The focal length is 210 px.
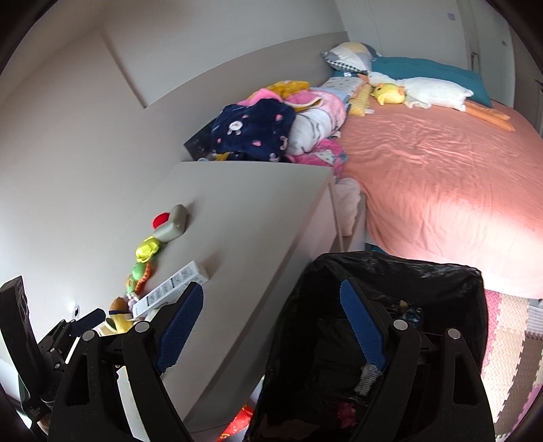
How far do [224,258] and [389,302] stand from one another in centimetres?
34.5

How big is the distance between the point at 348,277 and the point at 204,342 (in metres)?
0.259

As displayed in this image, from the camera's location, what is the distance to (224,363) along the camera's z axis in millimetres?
202

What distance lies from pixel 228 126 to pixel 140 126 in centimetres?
26.6

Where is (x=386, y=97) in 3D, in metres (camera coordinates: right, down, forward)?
(0.676, -0.776, 0.918)

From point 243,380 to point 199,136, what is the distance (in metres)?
0.680

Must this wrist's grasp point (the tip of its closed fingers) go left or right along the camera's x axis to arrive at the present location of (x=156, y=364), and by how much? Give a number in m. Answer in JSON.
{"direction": "left", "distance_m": 0.044}

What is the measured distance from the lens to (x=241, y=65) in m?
0.652

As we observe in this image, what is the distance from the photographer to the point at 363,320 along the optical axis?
0.081 meters

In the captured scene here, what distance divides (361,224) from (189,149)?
0.640m

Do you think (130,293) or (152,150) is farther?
(152,150)

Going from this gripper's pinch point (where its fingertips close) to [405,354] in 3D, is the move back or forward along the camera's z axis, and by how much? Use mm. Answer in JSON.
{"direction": "back", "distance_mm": 76}

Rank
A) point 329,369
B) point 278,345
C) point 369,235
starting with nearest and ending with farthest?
point 278,345, point 329,369, point 369,235

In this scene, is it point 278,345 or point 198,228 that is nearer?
point 278,345

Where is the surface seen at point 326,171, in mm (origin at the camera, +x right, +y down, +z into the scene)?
(90, -95, 332)

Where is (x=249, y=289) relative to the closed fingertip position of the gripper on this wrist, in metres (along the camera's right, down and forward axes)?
(-0.030, 0.039, 0.120)

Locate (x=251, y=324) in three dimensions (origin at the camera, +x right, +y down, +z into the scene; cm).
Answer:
(-2.5, 11.3, 22.9)

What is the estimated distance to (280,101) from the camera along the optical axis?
498mm

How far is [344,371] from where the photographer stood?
13.82 inches

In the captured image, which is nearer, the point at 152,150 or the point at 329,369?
the point at 329,369

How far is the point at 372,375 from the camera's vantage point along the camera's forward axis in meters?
0.312

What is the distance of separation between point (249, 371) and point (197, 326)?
0.108m

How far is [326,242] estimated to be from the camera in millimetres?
401

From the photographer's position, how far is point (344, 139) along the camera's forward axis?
82.1 centimetres

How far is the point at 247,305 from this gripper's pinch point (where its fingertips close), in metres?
0.125

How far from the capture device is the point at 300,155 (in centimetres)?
64.6

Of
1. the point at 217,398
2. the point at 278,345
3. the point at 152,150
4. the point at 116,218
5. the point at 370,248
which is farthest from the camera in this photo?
the point at 370,248
